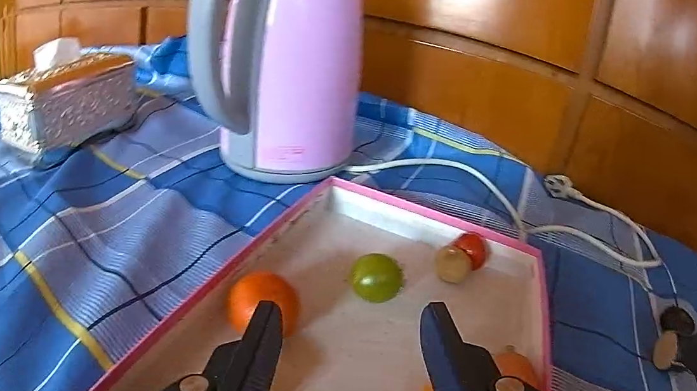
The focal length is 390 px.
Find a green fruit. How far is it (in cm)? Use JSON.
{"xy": [377, 277], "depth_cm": 23.0}
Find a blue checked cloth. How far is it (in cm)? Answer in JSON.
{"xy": [36, 211], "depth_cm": 25.8}
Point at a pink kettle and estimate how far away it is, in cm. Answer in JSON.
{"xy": [284, 52], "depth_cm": 30.6}
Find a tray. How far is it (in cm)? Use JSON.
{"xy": [538, 307], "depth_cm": 23.3}
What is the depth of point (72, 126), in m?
0.353
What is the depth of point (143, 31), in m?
0.636
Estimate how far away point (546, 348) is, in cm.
19.4
